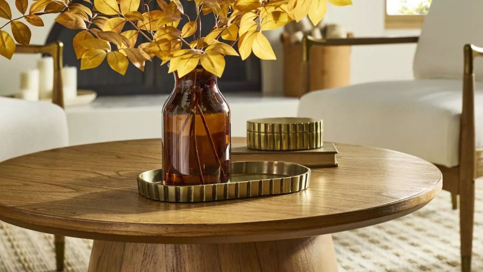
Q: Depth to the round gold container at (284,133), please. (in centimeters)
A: Roughly 224.5 centimeters from the viewpoint.
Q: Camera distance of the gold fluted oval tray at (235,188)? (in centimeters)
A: The depth is 191.0 centimeters.
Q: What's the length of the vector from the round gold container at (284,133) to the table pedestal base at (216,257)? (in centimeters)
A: Roughly 41.1 centimeters.
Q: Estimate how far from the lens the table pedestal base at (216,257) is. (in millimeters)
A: Depth: 1949 millimeters.
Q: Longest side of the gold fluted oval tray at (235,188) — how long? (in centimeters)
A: I'd put the gold fluted oval tray at (235,188) at 33.3 centimeters.
